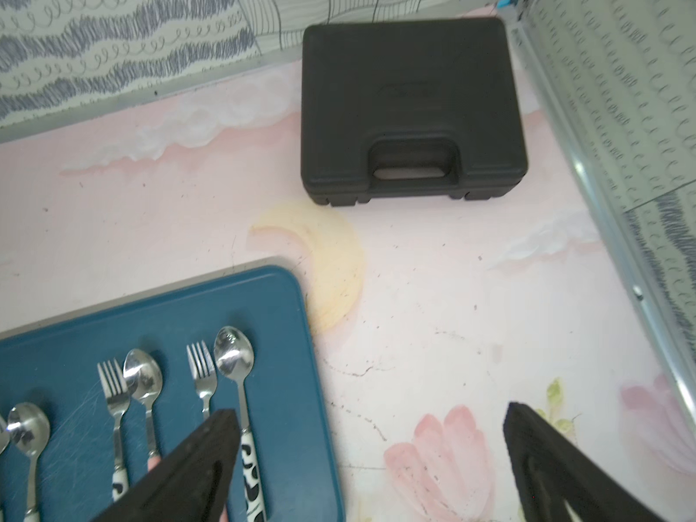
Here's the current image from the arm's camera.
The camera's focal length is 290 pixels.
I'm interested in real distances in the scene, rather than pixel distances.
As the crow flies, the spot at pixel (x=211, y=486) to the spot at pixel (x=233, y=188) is 333 millimetres.
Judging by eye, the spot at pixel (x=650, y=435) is 278 millimetres from the camera.
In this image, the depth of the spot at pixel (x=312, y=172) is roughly 297 millimetres.
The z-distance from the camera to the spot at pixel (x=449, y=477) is 285 millimetres.
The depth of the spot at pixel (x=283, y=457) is 301 millimetres.
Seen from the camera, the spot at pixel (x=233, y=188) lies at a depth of 370 millimetres.
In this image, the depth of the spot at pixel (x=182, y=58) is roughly 399 millimetres.
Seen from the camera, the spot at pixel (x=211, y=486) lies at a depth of 86 millimetres.
